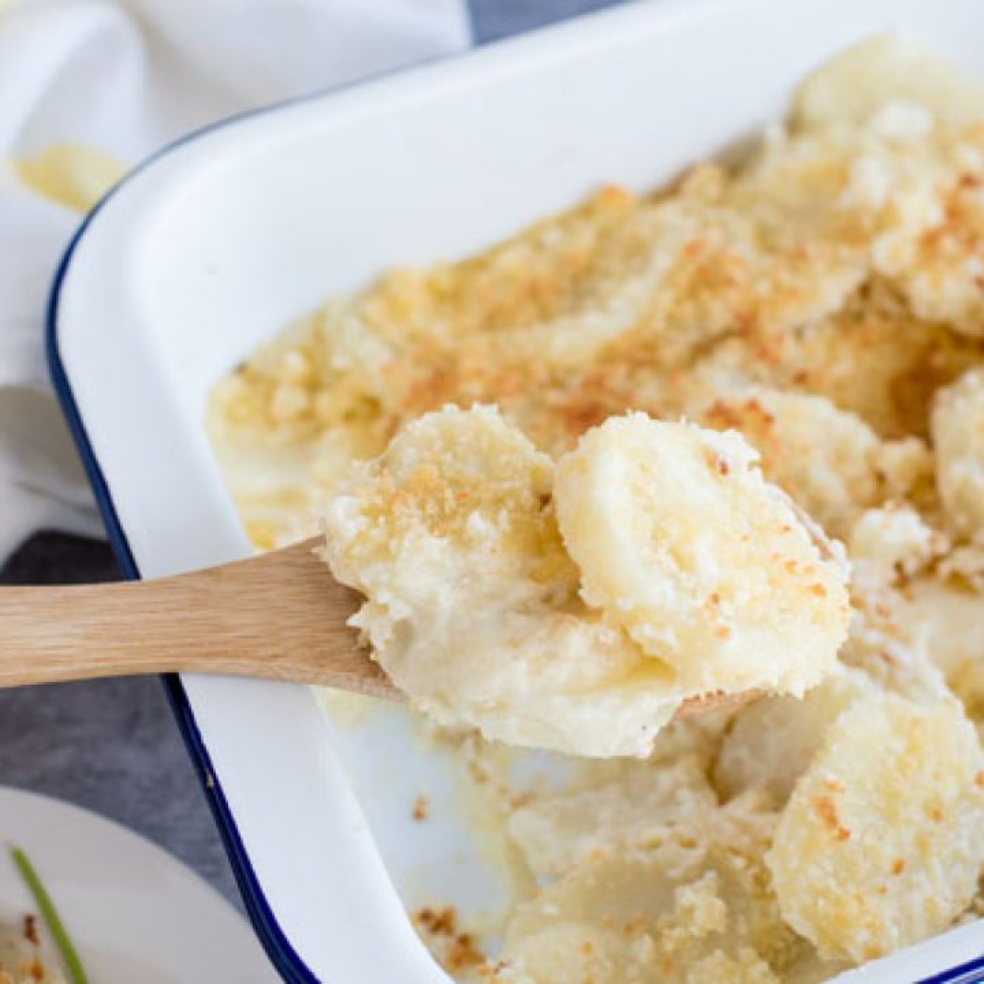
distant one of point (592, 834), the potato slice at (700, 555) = Point (592, 834).
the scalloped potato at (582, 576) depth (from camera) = 480 mm.
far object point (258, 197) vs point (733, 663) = Point (258, 197).
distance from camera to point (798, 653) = 485 mm.
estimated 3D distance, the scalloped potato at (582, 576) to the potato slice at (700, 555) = 20 mm.
